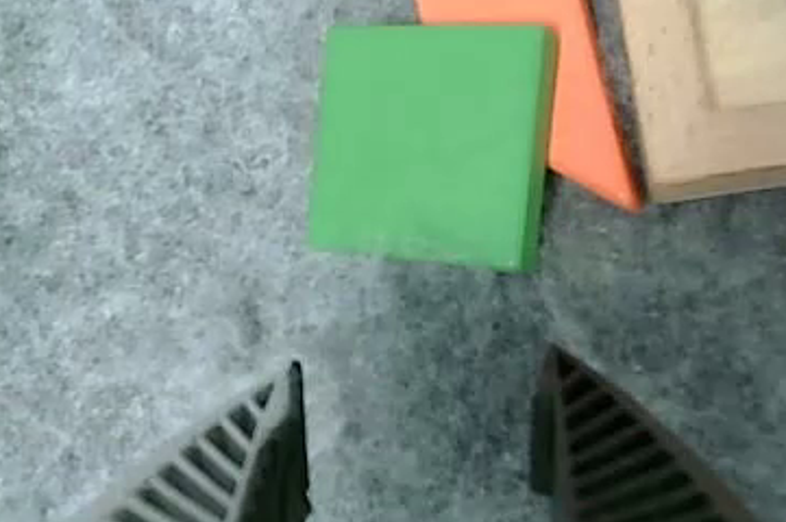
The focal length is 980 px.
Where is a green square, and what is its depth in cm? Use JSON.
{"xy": [436, 109], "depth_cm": 14.4}
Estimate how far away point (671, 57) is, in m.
0.144
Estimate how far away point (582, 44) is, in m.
0.146
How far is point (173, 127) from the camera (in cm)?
16.6
